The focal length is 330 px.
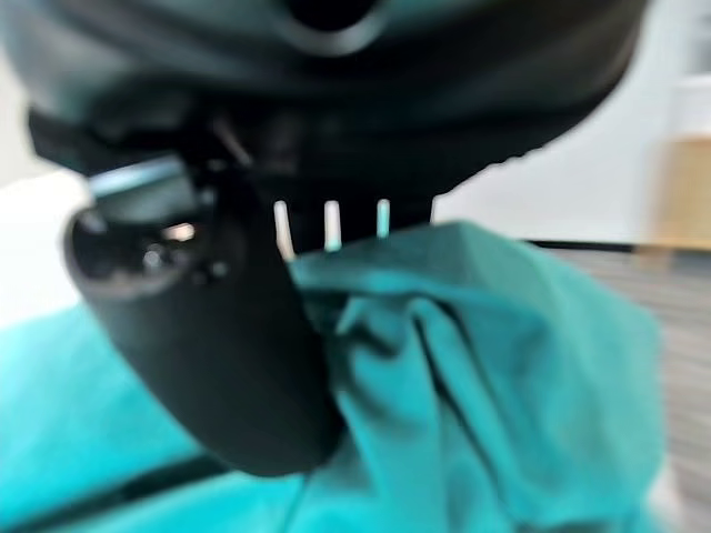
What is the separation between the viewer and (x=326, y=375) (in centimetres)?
7.2

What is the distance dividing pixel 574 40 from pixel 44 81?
0.214 feet

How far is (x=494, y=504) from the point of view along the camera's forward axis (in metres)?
0.080

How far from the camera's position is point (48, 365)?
127 mm

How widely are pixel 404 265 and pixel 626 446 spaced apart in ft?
0.231

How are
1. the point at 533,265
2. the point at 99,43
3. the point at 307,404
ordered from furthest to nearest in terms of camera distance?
the point at 533,265 > the point at 307,404 > the point at 99,43

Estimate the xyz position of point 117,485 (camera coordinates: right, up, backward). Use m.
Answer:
(-0.073, -0.064, -0.103)

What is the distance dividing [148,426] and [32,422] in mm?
44

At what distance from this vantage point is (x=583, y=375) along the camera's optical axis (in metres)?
0.087

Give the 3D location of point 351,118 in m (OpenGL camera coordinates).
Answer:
(0.000, 0.023, -0.048)

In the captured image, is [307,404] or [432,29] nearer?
[432,29]

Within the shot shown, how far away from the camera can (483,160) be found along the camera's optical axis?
0.063 metres

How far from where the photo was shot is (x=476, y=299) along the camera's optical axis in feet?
0.288

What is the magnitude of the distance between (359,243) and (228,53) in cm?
6.8

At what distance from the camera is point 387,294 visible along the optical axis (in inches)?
3.48

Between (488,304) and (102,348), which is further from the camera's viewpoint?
(102,348)

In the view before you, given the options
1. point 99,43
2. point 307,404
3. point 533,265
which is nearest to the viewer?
point 99,43

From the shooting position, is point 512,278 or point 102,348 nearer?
point 512,278

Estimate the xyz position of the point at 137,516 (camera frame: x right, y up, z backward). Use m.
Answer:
(-0.064, -0.071, -0.099)

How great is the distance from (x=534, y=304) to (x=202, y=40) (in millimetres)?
90

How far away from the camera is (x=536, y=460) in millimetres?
82

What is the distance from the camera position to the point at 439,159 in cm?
6.0
